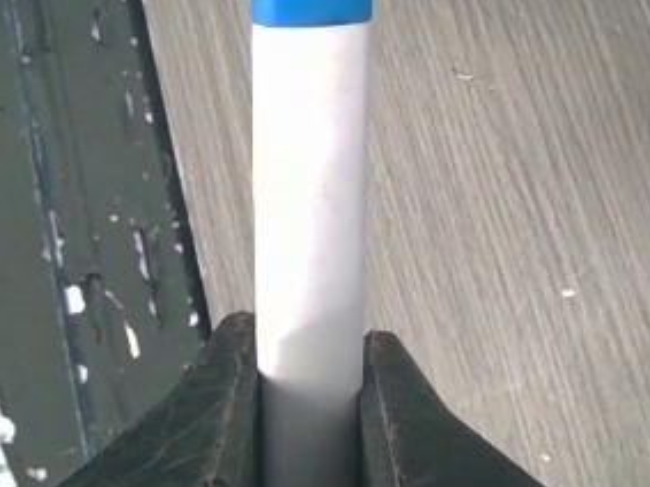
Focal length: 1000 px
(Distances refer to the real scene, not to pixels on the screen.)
Point x=3, y=481 and point x=21, y=364 sit about 5 cm from each other.
In this image, the depth of point x=3, y=481 is roughly 40 cm.
The range from the camera to point x=568, y=481 is 29 cm.
As the crow flies, point x=589, y=444 to point x=605, y=290 is 5 cm.
Along the camera's viewing axis, point x=589, y=444 is 29 cm out.
Point x=605, y=290 lies at roughly 29 cm from the camera.
Point x=17, y=125 lies at a distance from point x=568, y=481 of about 26 cm.
In camera coordinates, point x=17, y=125 has a depth of 42 cm.
